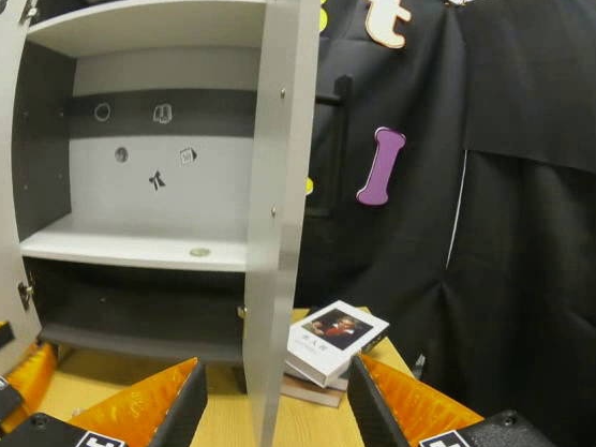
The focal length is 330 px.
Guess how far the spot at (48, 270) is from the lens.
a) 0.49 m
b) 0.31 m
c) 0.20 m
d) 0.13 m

a

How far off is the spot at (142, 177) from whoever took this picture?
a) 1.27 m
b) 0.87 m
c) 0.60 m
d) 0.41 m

c

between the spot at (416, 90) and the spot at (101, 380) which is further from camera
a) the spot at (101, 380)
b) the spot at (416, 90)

b

